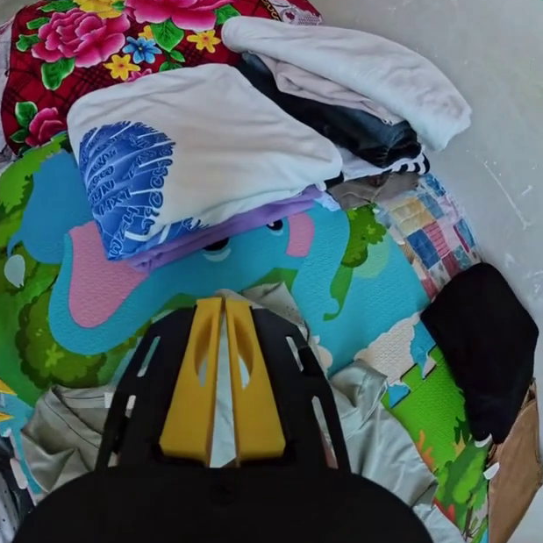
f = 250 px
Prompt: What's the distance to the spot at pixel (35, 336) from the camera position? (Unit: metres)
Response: Approximately 0.271 metres.

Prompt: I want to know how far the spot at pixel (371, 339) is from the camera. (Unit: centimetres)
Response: The spot at pixel (371, 339) sits about 42.3 centimetres away.

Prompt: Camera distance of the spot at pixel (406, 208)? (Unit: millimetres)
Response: About 634 millimetres.

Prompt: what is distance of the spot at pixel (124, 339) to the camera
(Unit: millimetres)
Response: Maybe 316 millimetres.

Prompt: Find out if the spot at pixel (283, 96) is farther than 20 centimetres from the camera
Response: yep

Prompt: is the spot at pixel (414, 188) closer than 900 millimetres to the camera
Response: yep

